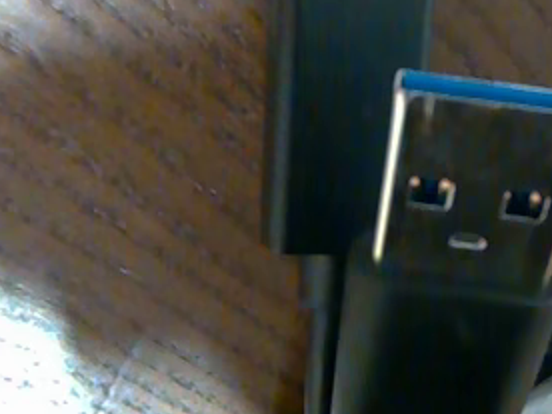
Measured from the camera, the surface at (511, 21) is 71 mm away.
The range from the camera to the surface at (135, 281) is 78 mm.
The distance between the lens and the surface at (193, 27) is 67 mm.
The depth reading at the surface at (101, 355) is 82 mm.
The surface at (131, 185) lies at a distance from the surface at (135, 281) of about 12 mm.
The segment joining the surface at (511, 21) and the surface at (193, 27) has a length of 34 mm.
